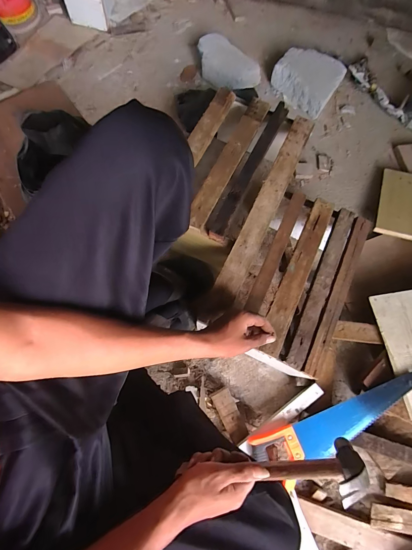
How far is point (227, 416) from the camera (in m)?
0.640
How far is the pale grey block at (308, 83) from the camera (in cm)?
91.1
